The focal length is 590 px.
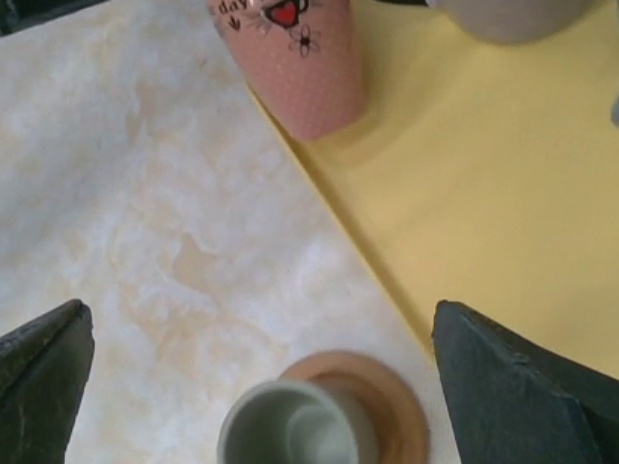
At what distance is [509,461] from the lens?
106 millimetres

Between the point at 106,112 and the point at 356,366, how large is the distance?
25.3cm

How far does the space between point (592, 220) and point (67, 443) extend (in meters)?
0.246

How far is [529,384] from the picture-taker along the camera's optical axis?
97mm

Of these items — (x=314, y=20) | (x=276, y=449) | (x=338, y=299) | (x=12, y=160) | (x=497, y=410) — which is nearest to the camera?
(x=497, y=410)

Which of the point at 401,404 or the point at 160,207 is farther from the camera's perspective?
the point at 160,207

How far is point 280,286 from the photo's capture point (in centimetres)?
33.6

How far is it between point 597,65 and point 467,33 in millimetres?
66

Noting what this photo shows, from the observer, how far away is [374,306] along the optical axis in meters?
0.313

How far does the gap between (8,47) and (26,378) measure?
451 millimetres

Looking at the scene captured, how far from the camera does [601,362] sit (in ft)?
0.878

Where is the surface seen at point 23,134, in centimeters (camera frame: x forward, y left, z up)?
(44.2, 22.1, 7.5)

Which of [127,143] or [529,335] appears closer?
[529,335]

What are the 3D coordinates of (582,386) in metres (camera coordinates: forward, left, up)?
(0.092, -0.042, -0.024)

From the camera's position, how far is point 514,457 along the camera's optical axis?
104 millimetres

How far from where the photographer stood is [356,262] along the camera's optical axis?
0.322 meters

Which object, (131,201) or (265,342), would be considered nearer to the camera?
(265,342)

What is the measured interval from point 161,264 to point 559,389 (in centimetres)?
30.8

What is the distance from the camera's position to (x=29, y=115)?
0.444 metres

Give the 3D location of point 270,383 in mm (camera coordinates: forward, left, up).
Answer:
(262, 18, -67)

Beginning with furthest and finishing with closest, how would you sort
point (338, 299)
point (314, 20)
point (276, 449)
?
point (338, 299) → point (276, 449) → point (314, 20)

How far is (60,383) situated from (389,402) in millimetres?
203

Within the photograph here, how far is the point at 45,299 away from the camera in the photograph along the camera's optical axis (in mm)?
400
